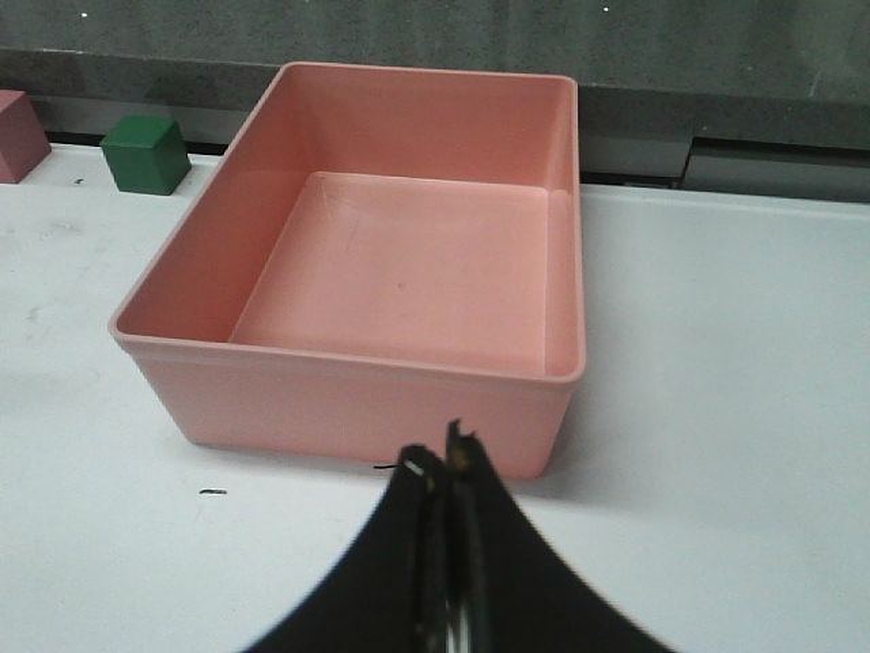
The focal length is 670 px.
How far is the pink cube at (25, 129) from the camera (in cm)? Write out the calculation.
True span ≈ 7.4 cm
Edges: (25, 93), (25, 176)
Span in the image = 176 − 93 = 83 px
Depth = focal length × true span ÷ span in the image = 670 × 7.4 ÷ 83 = 59.7 cm
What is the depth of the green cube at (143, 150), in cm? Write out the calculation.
True span ≈ 7.0 cm
Edges: (132, 116), (158, 193)
Span in the image = √((158 − 132)² + (193 − 116)²) = 81 px
Depth = focal length × true span ÷ span in the image = 670 × 7.0 ÷ 81 = 57.9 cm
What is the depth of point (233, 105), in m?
0.599
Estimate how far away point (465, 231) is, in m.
0.551
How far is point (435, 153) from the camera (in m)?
0.585
